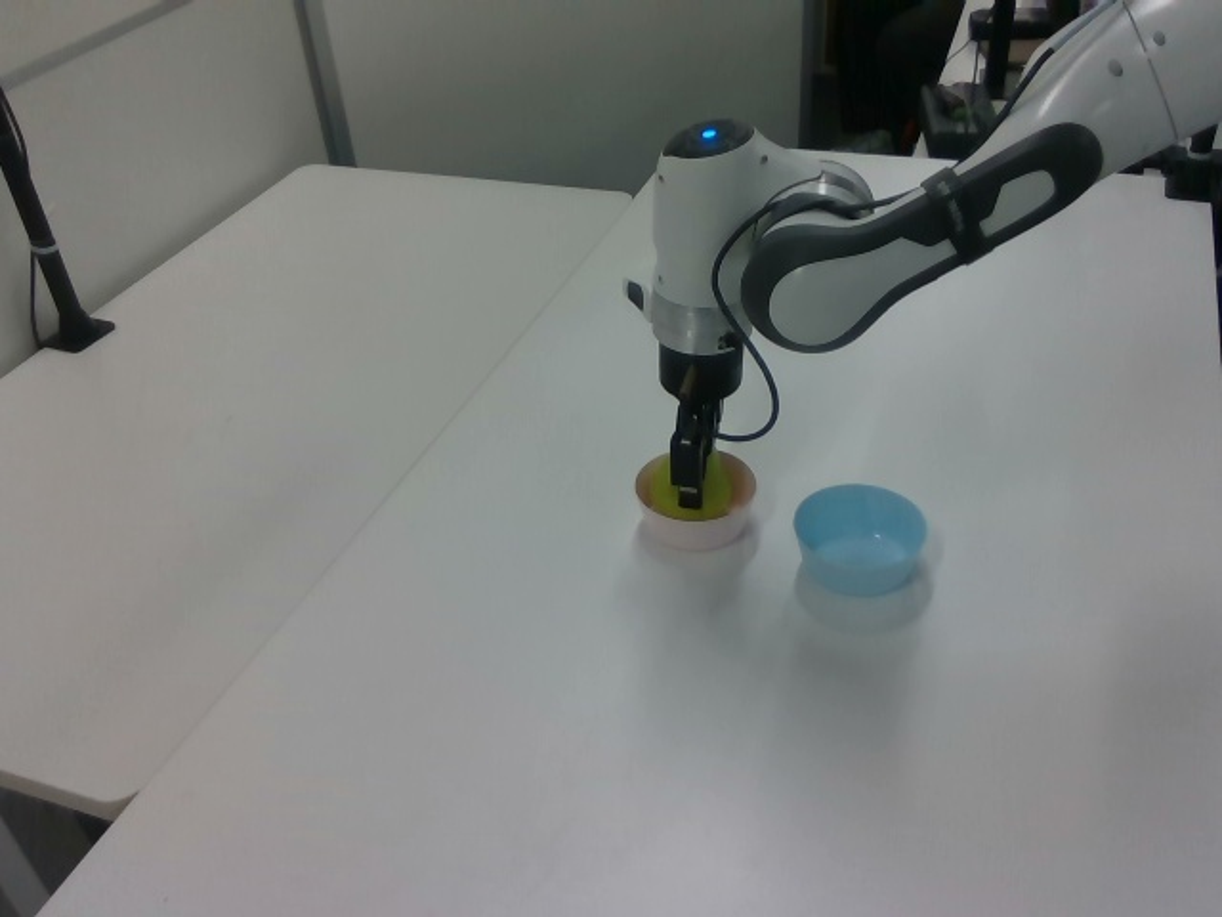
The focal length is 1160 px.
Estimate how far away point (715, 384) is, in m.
0.999
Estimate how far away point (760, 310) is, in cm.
85.1
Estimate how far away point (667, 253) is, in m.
0.926
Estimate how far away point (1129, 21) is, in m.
0.775
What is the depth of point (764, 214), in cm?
89.8
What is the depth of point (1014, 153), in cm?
77.8
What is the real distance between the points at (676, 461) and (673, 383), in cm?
6.9
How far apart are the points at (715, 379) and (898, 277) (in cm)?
21.5
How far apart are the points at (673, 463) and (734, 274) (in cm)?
18.1
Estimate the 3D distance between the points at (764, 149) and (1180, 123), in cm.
28.6
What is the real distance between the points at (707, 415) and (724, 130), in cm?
25.9
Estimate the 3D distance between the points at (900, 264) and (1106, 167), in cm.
15.1
